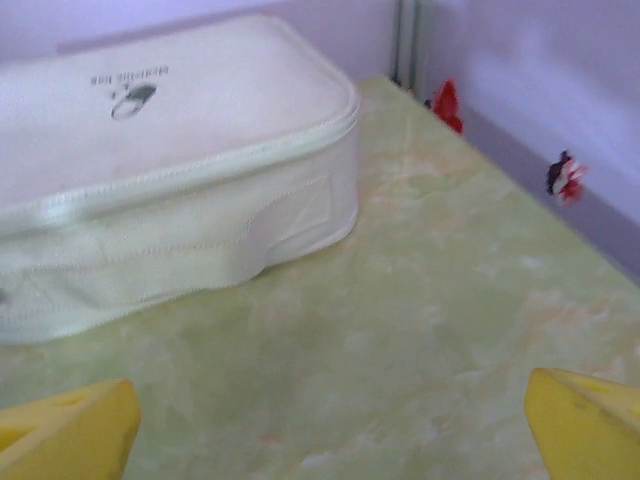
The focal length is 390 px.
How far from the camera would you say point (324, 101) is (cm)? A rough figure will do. That's 22 centimeters.
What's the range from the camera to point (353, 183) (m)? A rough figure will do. I'd estimate 0.24 meters.
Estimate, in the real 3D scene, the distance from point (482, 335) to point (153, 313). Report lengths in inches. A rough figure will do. Roughly 8 inches in a straight line.
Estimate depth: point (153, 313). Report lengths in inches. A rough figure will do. Point (153, 313) sits about 9 inches away.
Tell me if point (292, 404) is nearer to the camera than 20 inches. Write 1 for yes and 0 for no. 1
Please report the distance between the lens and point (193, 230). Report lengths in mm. The camera is 206 millimeters from point (193, 230).
